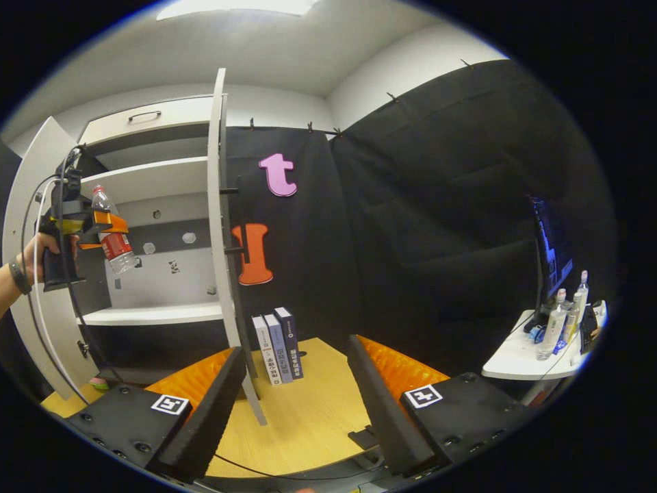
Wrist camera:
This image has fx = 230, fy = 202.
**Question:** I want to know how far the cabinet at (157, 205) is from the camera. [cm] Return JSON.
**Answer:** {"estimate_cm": 65.5}

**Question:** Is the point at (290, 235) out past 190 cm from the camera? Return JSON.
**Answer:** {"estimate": false}

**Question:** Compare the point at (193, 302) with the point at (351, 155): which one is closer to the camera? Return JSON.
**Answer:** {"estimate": "point at (193, 302)"}

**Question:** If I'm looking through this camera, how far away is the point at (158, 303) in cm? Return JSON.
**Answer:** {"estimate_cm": 62.8}

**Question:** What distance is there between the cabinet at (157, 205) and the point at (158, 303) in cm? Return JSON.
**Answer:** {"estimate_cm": 44.8}

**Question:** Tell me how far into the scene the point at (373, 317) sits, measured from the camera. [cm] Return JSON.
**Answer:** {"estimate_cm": 113.1}

